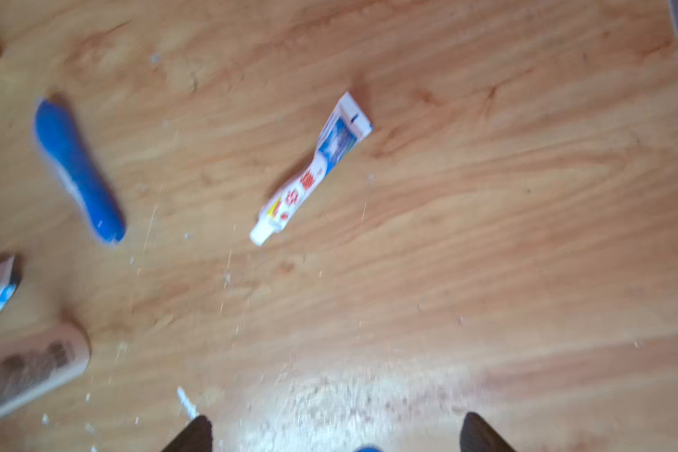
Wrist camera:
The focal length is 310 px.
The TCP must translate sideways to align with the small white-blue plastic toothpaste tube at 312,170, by 0.017 m to the left.
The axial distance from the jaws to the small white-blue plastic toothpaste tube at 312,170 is 0.129 m.
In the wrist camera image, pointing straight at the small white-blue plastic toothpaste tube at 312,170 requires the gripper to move up.
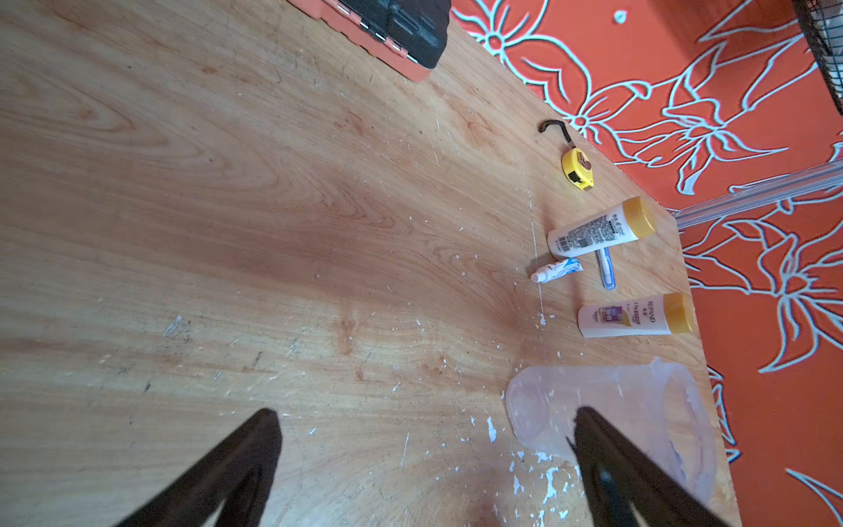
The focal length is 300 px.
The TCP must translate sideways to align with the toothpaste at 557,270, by 0.167 m to the right.
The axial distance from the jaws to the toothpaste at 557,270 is 0.265 m.
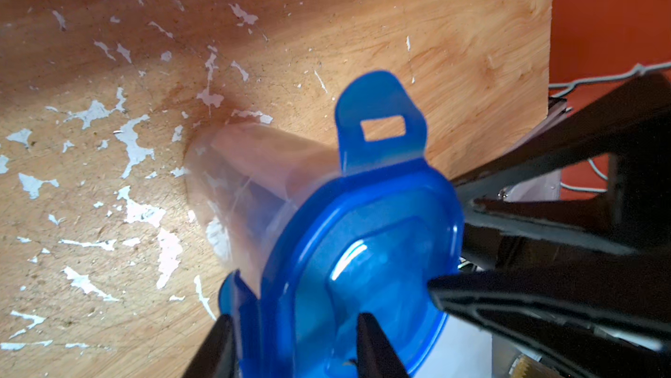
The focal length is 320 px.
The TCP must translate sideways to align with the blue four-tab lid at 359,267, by 0.020 m to the right.
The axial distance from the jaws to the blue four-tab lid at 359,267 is 0.013 m.
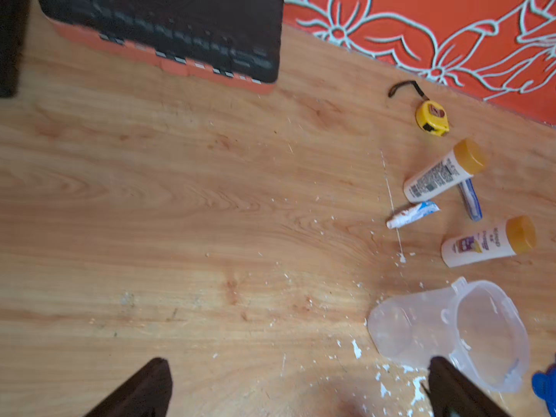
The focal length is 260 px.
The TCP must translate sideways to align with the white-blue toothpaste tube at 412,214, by 0.171 m to the right.
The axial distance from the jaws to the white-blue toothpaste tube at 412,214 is 0.290 m.
